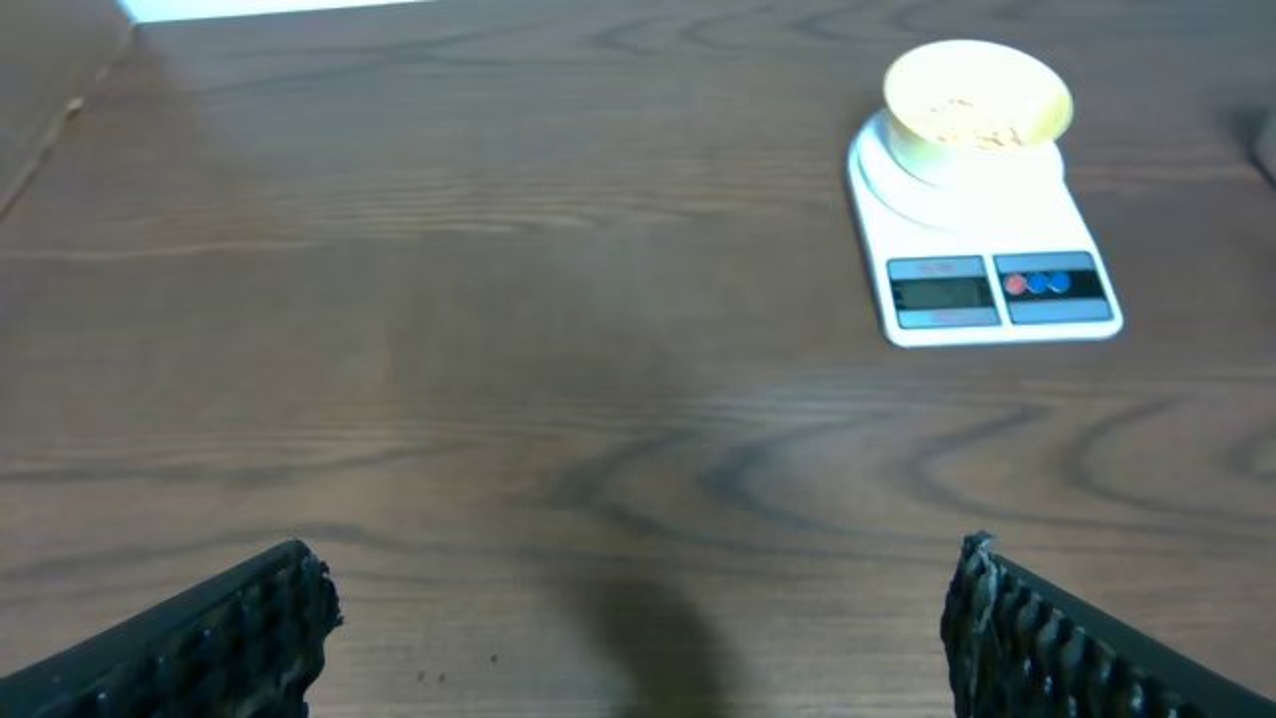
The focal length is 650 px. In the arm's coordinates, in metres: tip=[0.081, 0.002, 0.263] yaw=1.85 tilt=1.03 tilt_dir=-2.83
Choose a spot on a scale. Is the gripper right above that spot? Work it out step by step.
Scale: at (878, 190)
Where the gripper would land: below the image
Gap right in the image ≈ 0.155 m
Gap up in the image ≈ 0.333 m
Image right, in the arm's axes = (cos(yaw), sin(yaw)) = (cos(1.85), sin(1.85)) = (-0.276, 0.961)
Image up, in the arm's axes = (-sin(yaw), cos(yaw)) = (-0.961, -0.276)
Move = gap right × image right + gap up × image up = 0.155 × (-0.276, 0.961) + 0.333 × (-0.961, -0.276) = (-0.363, 0.057) m
Goal = tip + move = (0.081, 0.002) + (-0.363, 0.057) = (-0.282, 0.059) m
Length of the move = √((-0.363)² + 0.057²) = 0.367 m
Lined up (within 0.02 m)? 0.367 ≥ 0.02, so no
